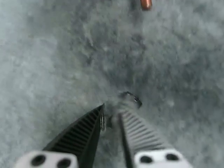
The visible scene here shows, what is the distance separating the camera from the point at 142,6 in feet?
0.48

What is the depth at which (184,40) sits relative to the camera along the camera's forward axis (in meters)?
0.14

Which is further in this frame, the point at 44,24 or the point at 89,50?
the point at 44,24

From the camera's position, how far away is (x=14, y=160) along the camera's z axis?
196mm

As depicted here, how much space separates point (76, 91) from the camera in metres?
0.17

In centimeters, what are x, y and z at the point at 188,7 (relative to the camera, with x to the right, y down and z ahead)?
(6.6, -6.7, 13.6)

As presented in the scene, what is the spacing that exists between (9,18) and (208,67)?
252 mm

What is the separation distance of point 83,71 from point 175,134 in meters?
0.11

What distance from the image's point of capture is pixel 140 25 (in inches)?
5.92

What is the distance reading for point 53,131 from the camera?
17.8cm

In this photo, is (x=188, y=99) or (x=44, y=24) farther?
(x=44, y=24)

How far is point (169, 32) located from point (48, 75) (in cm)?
13.8

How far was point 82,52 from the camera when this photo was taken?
17.1 centimetres

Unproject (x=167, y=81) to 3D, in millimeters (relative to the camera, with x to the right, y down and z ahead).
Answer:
(48, -3, 138)

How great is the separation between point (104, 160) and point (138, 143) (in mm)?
82

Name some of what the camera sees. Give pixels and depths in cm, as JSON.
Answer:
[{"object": "small dark sleeve", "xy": [130, 99], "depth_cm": 14.8}]

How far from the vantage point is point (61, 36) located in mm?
184

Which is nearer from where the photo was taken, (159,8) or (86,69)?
(159,8)
